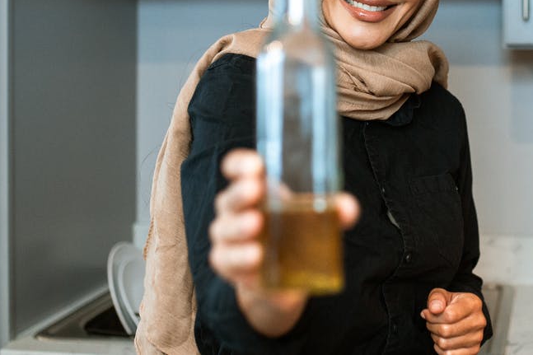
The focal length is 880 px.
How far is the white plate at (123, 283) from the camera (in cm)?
178.7
